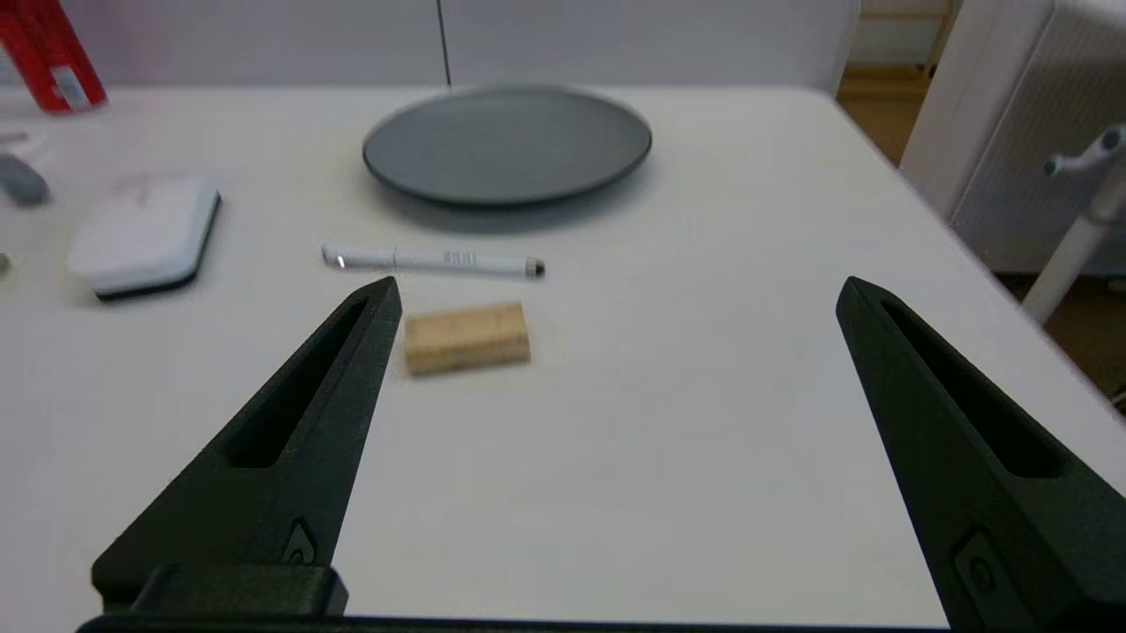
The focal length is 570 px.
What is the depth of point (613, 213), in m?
0.386
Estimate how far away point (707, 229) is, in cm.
36.5
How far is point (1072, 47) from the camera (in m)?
1.038
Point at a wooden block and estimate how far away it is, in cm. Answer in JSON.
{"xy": [475, 337], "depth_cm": 26.1}
